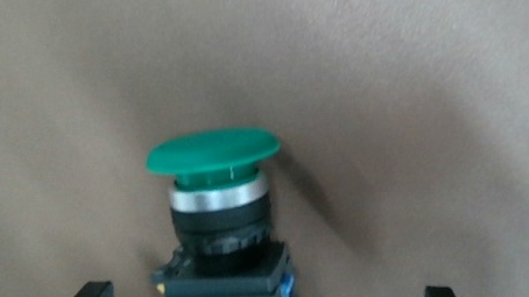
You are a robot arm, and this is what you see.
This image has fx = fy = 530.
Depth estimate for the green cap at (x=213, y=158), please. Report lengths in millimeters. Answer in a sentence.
The camera sees the green cap at (x=213, y=158) at a depth of 141 mm.
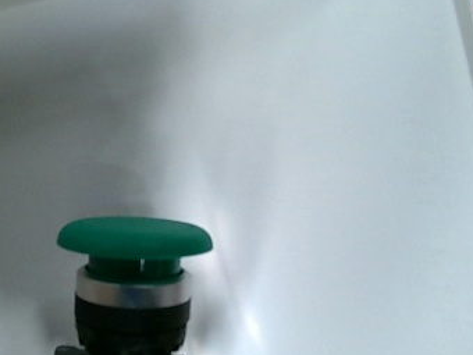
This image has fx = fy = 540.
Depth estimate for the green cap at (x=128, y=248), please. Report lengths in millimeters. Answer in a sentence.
The camera sees the green cap at (x=128, y=248) at a depth of 134 mm.
